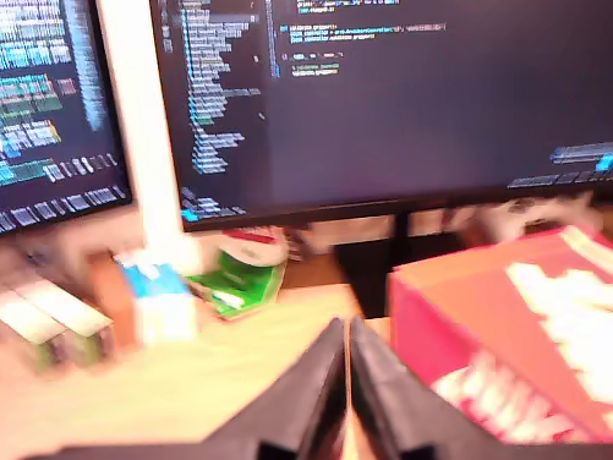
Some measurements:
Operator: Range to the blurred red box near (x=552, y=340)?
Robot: 38.9 cm
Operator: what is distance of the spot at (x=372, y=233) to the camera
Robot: 77.5 cm
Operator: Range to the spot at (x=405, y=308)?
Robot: 46.7 cm
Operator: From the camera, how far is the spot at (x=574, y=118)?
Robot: 60.2 cm
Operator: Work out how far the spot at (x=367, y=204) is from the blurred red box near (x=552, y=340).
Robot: 26.0 cm
